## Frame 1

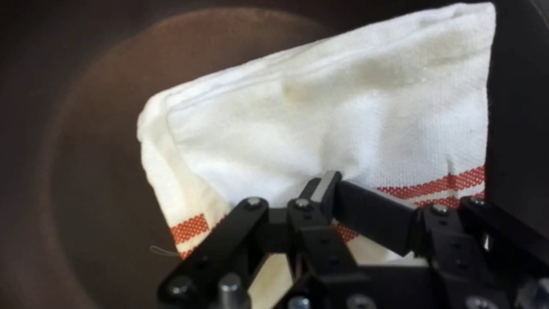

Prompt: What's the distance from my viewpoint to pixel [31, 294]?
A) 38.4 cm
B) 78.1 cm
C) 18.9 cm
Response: C

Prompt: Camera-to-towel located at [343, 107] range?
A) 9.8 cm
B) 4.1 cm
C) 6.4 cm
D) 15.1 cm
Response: D

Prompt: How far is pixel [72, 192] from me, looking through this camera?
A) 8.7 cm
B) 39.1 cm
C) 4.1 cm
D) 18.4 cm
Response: D

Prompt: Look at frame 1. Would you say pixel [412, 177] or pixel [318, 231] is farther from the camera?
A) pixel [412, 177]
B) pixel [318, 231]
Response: A

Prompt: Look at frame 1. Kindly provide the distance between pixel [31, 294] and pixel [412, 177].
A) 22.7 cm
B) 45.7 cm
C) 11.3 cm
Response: A

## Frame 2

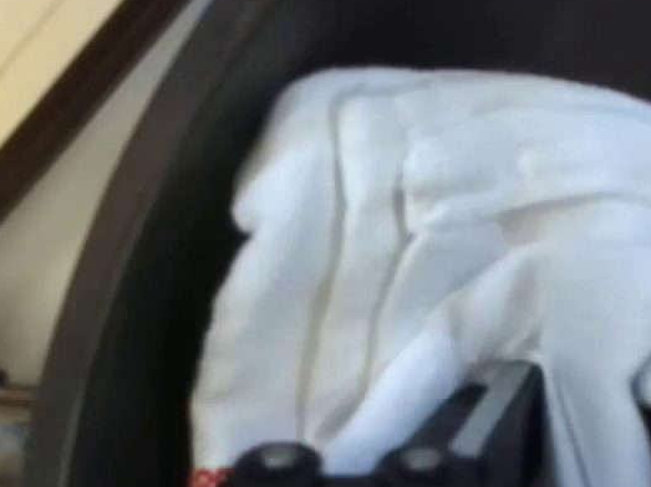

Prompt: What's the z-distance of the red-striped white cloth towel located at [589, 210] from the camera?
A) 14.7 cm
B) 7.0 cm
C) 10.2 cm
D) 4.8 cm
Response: A

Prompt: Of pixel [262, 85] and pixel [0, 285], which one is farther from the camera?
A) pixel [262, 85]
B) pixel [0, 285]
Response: B

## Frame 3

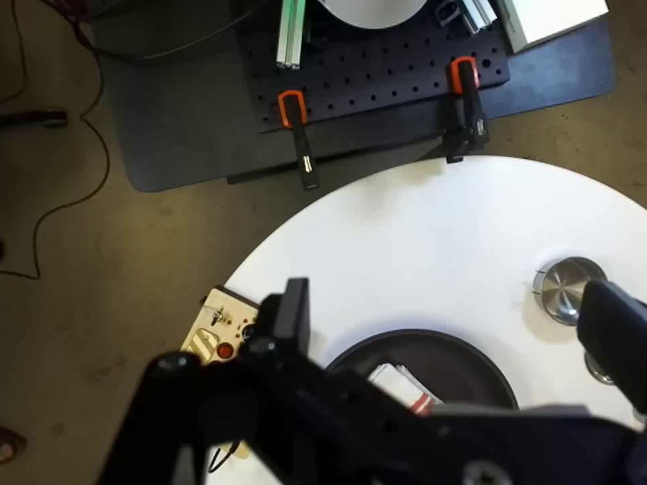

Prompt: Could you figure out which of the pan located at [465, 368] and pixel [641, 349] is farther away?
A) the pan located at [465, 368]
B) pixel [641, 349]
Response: A

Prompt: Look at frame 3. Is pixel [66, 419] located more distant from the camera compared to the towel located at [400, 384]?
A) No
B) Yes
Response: B

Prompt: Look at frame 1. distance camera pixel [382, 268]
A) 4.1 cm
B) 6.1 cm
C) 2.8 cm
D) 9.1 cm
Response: D

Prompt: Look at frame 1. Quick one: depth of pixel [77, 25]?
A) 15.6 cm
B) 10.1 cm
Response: A

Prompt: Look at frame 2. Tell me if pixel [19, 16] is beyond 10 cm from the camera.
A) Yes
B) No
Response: A

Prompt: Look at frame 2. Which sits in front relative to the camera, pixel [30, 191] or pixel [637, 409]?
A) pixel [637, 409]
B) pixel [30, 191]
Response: A

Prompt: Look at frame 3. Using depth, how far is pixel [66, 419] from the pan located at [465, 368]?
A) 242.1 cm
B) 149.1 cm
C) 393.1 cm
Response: B

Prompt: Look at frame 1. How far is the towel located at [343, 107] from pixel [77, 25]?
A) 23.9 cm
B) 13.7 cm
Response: B

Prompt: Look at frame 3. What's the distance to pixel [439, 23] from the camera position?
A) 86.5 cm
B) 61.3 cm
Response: B

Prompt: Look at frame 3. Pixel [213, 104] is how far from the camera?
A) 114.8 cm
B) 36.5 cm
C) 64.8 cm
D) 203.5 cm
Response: C

